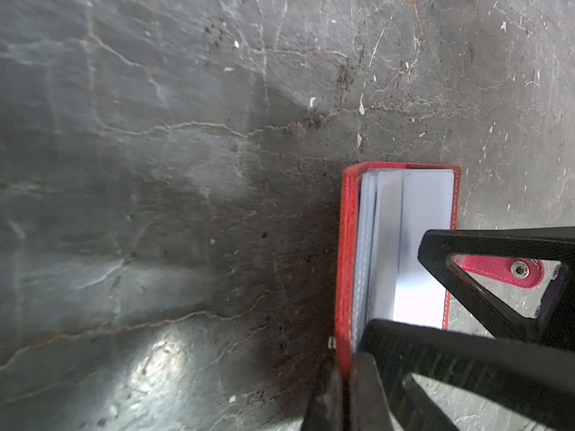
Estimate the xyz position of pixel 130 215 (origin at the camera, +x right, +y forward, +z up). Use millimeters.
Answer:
(-37, 97, 1)

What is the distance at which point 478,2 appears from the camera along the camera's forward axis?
202 millimetres

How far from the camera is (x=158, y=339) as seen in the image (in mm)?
107

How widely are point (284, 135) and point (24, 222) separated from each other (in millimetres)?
69

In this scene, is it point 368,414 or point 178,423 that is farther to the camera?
point 178,423

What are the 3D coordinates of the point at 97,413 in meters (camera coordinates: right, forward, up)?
(-0.044, 0.101, -0.044)

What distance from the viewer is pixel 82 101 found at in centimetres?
8.6

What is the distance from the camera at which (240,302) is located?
0.12 metres

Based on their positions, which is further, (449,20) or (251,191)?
(449,20)

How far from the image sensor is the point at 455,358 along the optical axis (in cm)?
8.8

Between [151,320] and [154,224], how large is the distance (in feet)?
0.08

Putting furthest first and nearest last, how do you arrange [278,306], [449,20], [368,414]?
1. [449,20]
2. [278,306]
3. [368,414]

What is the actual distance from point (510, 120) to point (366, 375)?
268mm

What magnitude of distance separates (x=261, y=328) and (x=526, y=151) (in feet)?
1.02

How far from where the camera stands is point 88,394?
0.10 meters

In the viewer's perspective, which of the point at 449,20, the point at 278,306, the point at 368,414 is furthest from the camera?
the point at 449,20

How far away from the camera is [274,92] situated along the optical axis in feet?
0.38

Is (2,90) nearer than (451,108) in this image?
Yes

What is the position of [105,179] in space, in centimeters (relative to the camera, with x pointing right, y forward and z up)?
(-4.1, 9.2, 0.8)

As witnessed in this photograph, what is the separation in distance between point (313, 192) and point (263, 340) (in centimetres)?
5.0

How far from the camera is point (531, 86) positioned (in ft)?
0.96

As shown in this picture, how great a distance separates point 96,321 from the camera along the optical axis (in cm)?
9.7
